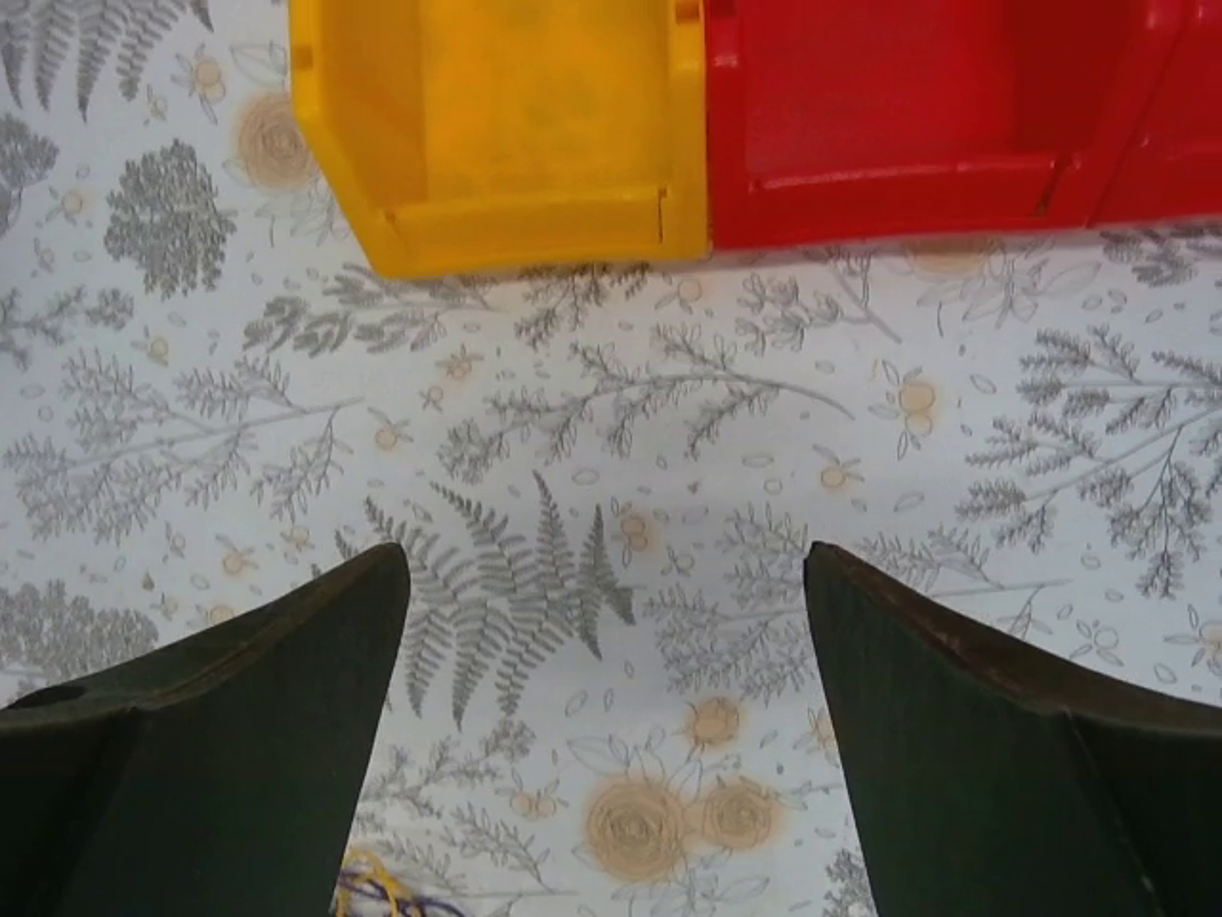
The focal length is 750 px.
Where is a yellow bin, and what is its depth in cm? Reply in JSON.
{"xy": [485, 134], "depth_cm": 29.1}
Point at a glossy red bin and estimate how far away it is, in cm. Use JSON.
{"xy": [867, 115], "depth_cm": 27.2}
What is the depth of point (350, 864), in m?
0.319
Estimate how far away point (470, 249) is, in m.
0.262
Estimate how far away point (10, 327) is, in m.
0.322
